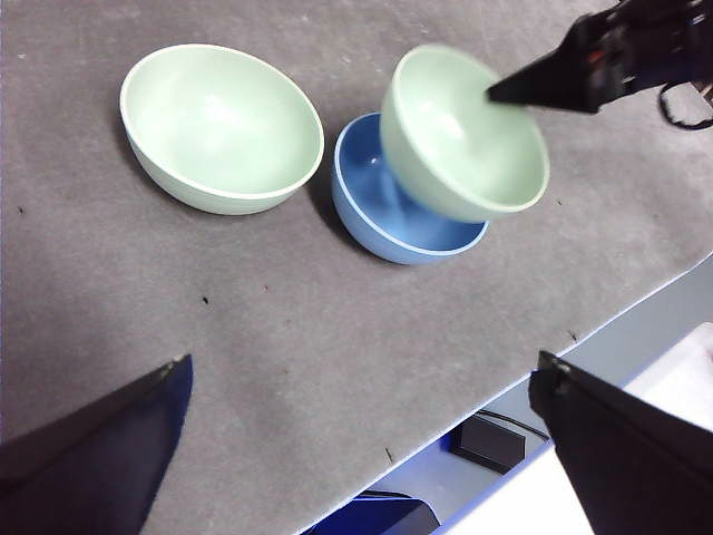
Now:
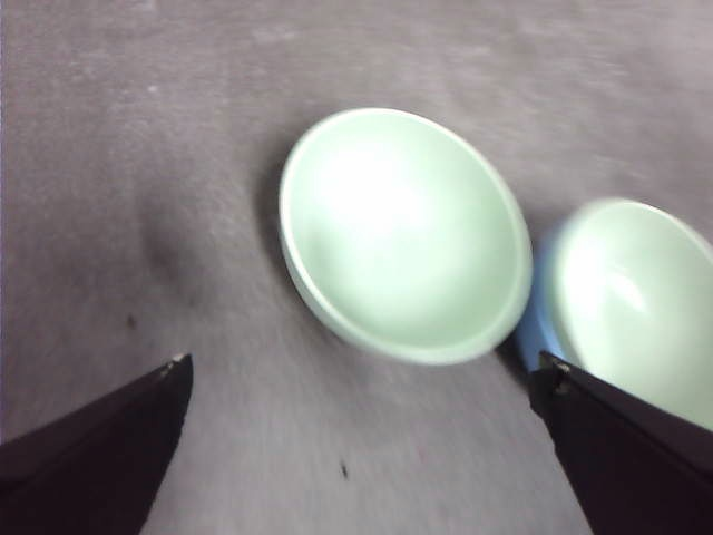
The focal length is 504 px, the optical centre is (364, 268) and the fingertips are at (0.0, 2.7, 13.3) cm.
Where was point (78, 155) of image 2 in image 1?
out of view
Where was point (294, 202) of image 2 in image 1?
[133, 115]
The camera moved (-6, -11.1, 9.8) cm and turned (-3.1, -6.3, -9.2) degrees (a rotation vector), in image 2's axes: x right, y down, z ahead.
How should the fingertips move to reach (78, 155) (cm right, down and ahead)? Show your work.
Same point in image 1: out of view, so can't triangulate
Depth ~ 26.2 cm
Right of the camera ~ -14.7 cm
Down from the camera ~ -5.8 cm
From the fingertips = (right, down, depth) - fingertips = (-14.7, -5.8, 26.2) - (0.0, 2.7, 13.3) = (-14.7, -8.5, 12.9) cm
Would closing now pinch that exact spot? no
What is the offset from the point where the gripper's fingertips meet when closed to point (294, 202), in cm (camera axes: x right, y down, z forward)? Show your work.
Same point in image 1: (133, 115)
Lens distortion: small
With the camera's turn undone = (133, 115) rotated by (3.1, 6.3, 9.2) degrees = (222, 61)
Disparity in y = 61 - 202 = -141 px
Pixels from centre = 61 - 268 = -207 px
Depth = (focal length * move down - pixels from centre * move ahead) / disparity = (504 * (-11.1) - (-207) * 9.8) / (-141) = (-5594.4 - (-2028.6)) / (-141) = -3565.8 / (-141) = 25.3 cm
Right of the camera = (x - centre x) * depth / focal length = (294 - 364) * 25.3 / 504 = -3.5 cm
Down from the camera = (y - centre y) * depth / focal length = (202 - 268) * 25.3 / 504 = -3.3 cm
From the fingertips = (right, down, depth) - fingertips = (-3.5, -3.3, 25.3) - (0.0, 2.7, 13.3) = (-3.5, -6.0, 12.0) cm
Would closing now pinch that exact spot? no
